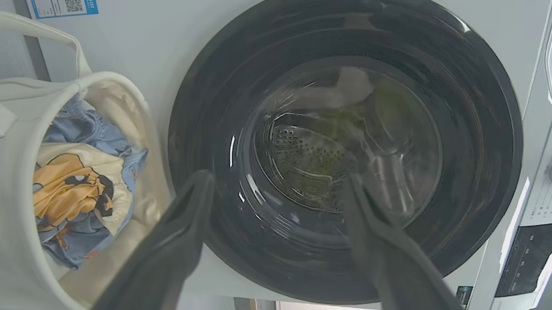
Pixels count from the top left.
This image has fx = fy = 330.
<question>If I'm looking through this camera, how far away is the spot at (132,109)?
A. 33.2cm
B. 47.8cm</question>
<answer>B.</answer>
<question>Quick check: how far is the spot at (117,199) from the door at (345,142)?
A. 34.1cm
B. 160.7cm
C. 74.0cm</question>
<answer>A.</answer>
<question>Could you estimate how far the spot at (139,33) is from the camera?
A. 45.5cm
B. 66.1cm</question>
<answer>A.</answer>
<question>100cm — is the door at (345,142) closer than that to the camera?
A. No
B. Yes</question>
<answer>B.</answer>
